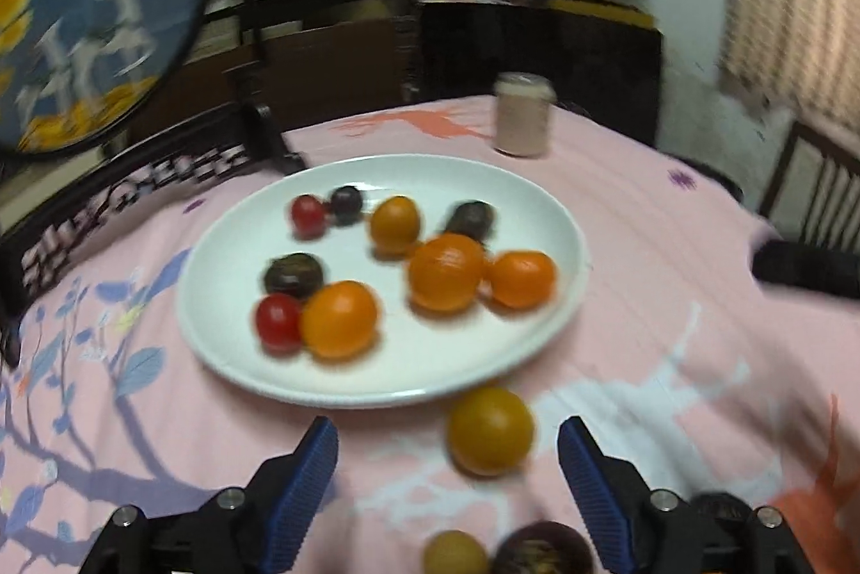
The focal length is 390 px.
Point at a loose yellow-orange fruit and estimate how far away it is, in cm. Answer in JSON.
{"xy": [489, 430], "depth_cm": 14.6}
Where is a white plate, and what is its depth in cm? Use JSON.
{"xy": [510, 182], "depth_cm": 29.2}
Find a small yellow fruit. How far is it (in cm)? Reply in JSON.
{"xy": [456, 563], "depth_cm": 11.7}
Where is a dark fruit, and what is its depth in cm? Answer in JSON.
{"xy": [541, 573], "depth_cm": 11.2}
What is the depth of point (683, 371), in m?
0.195
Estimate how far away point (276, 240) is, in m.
0.273
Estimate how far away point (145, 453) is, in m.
0.150
